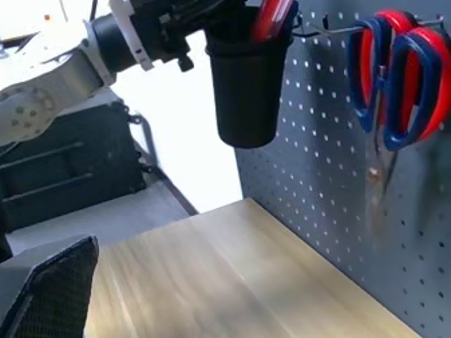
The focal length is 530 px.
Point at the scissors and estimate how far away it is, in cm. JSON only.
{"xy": [402, 71], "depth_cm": 31.9}
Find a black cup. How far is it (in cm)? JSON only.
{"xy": [246, 69], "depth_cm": 43.3}
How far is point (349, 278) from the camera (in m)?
0.586
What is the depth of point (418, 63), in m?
0.316
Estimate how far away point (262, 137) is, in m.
0.494
